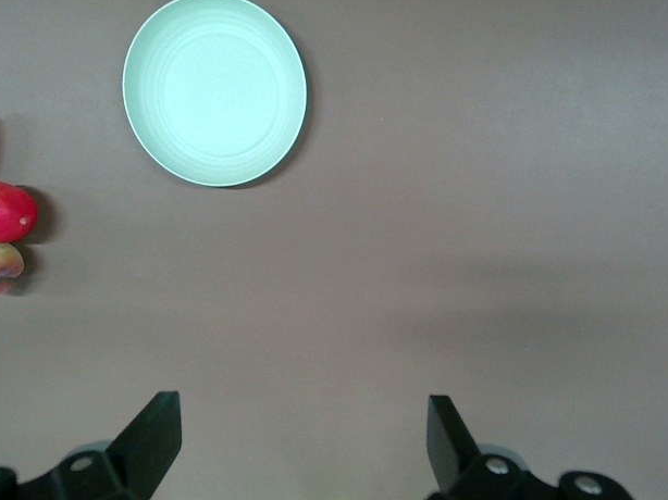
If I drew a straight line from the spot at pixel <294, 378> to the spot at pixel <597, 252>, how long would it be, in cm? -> Approx. 45.3 centimetres.
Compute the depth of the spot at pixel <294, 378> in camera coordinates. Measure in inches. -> Approx. 24.0 inches.
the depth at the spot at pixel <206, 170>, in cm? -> Approx. 54.7 centimetres.
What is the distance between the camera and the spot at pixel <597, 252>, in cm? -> Approx. 55.8 centimetres.
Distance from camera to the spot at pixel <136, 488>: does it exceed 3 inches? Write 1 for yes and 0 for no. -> 1
